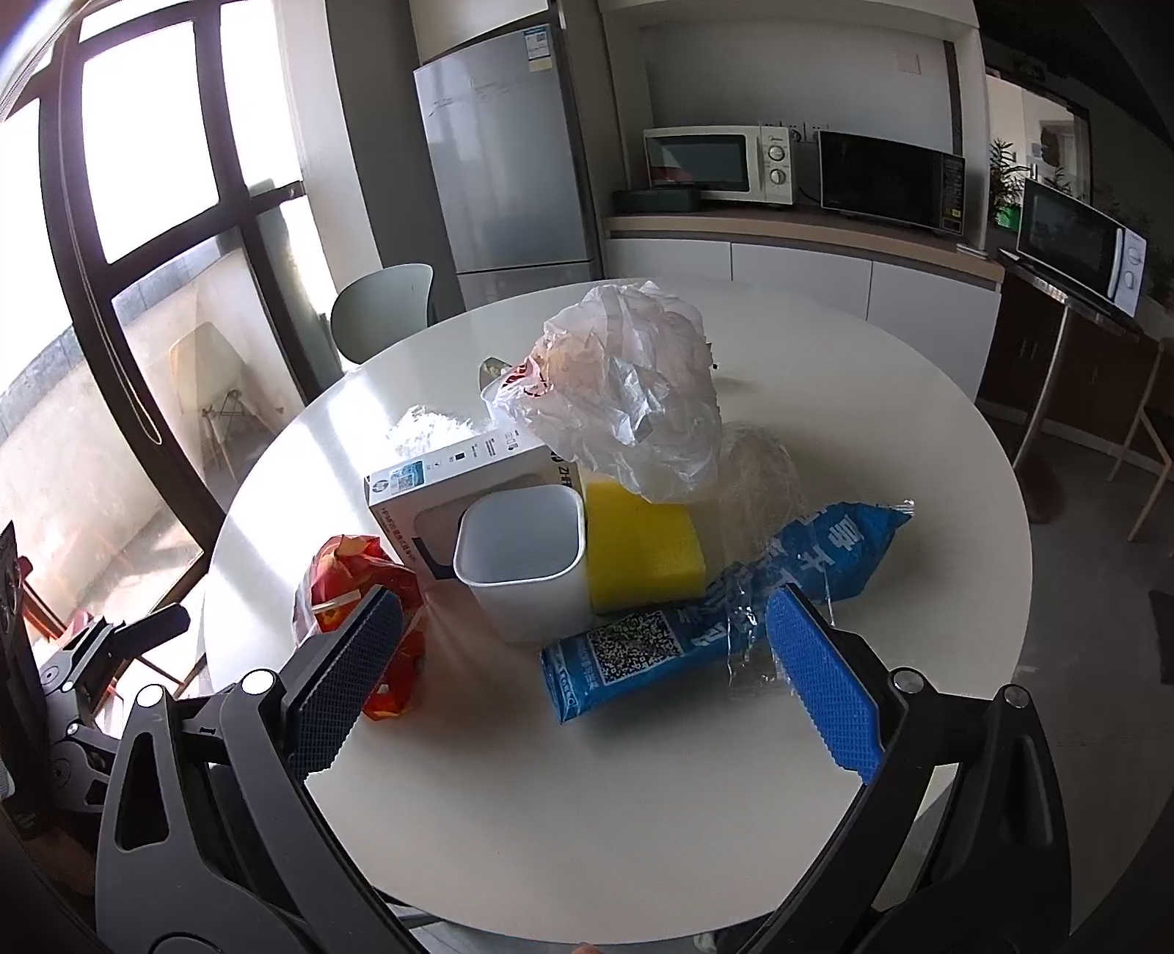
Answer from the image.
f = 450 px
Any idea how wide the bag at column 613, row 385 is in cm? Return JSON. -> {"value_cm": 11.2}
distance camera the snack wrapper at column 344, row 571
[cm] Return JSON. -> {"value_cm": 19.0}
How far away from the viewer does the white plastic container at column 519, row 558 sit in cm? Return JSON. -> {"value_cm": 24.2}
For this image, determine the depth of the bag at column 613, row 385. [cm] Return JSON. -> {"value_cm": 22.1}
